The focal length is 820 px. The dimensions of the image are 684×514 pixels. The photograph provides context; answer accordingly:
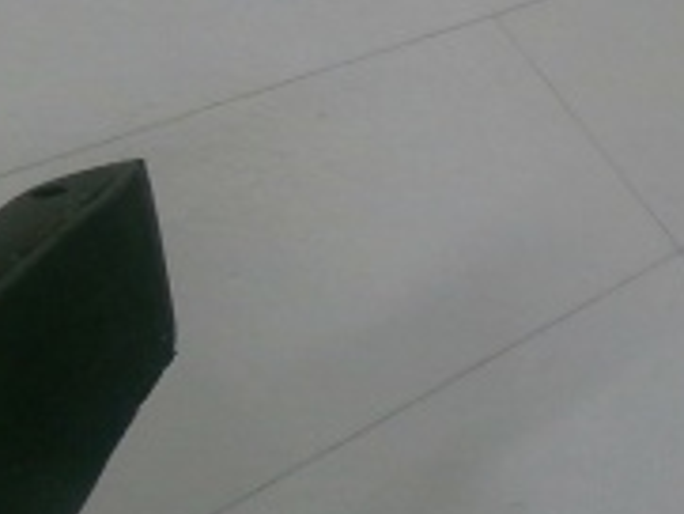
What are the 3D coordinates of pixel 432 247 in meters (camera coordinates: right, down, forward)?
(0.023, -0.002, 0.203)

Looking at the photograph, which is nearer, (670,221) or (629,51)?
(670,221)

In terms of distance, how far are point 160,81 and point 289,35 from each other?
0.122ft

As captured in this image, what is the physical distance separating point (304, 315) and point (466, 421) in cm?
4.4

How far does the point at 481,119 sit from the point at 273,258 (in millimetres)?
72

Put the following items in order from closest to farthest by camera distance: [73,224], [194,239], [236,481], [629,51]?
[73,224]
[236,481]
[194,239]
[629,51]

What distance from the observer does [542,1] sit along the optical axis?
9.88 inches

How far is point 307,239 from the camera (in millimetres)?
202

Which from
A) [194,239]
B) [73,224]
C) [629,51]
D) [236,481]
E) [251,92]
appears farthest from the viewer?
[629,51]

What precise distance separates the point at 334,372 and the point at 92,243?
11.0 cm

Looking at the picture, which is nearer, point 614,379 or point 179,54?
point 614,379

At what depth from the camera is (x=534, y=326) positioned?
0.637 feet

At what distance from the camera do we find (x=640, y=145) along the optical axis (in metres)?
0.23

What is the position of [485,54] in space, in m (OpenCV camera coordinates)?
(0.042, -0.059, 0.237)

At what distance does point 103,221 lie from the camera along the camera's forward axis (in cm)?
8.3

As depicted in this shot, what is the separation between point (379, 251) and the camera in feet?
0.66

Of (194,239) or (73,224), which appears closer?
(73,224)

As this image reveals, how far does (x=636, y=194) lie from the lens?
0.711 ft

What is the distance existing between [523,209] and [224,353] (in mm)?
83

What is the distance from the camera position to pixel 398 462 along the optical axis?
0.18 m

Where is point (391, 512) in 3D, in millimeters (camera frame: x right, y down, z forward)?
(11, 53, 170)

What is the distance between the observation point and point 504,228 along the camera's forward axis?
8.18 inches

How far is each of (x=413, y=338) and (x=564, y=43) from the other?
0.366 feet
